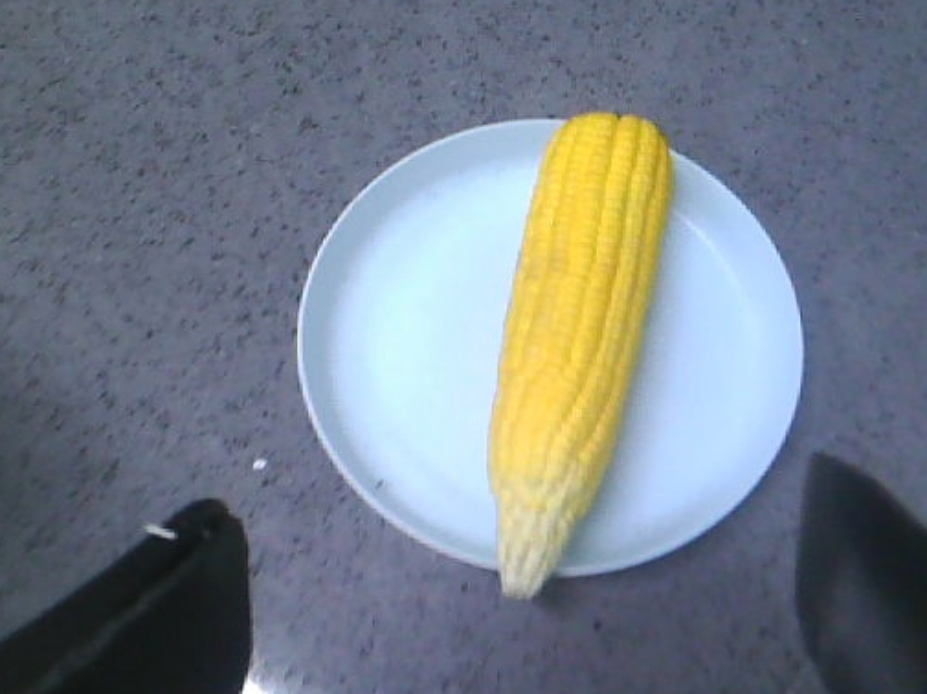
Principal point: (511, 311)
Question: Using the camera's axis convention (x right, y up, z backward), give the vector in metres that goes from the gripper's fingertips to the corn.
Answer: (0.025, 0.057, -0.196)

